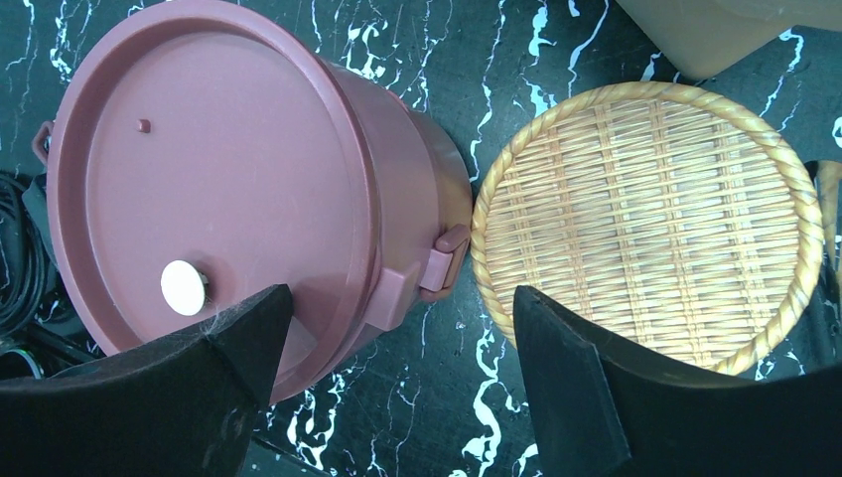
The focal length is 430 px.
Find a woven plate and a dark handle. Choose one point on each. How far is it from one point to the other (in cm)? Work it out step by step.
Woven plate: pixel (647, 214), depth ≈ 24.5 cm
Dark handle: pixel (39, 138), depth ≈ 41.6 cm
Difference in the image plane ≈ 51.0 cm
Depth difference = 41.6 - 24.5 = 17.1 cm
Distance = √(difference in the image plane² + depth difference²) = √(51.0² + 17.1²) = 53.8 cm
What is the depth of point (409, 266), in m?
0.162
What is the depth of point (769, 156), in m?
0.217
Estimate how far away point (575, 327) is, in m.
0.101
